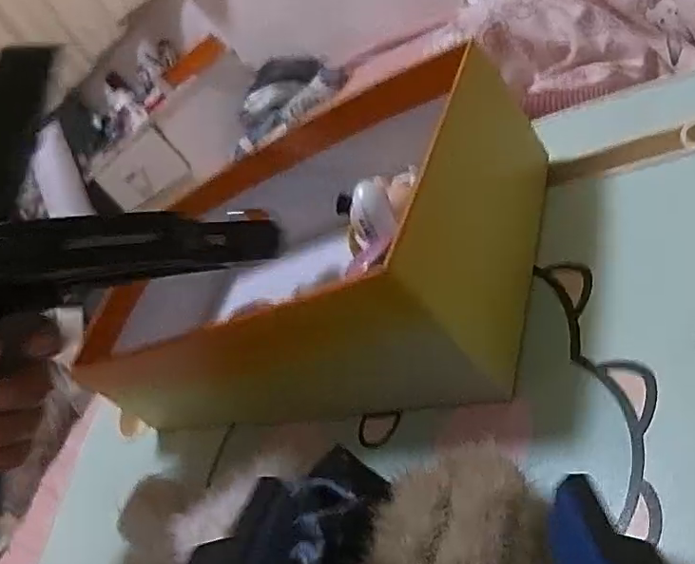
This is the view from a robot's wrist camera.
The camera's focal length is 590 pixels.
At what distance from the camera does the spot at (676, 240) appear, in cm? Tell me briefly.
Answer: From the viewpoint of this photo, the spot at (676, 240) is 17.9 centimetres away.
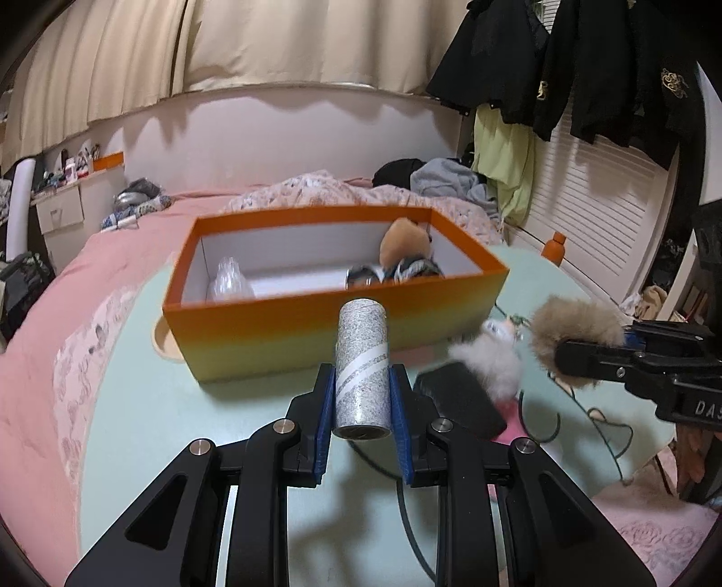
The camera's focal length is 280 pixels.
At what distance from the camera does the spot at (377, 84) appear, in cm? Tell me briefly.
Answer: From the viewpoint of this photo, the spot at (377, 84) is 103.3 centimetres away.
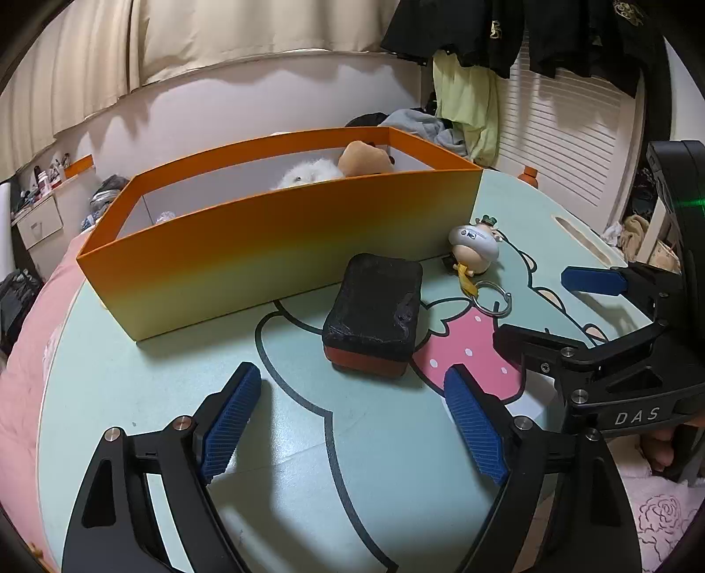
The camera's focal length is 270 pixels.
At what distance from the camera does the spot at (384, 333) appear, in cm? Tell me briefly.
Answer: From the viewpoint of this photo, the spot at (384, 333) is 10.8 centimetres away.
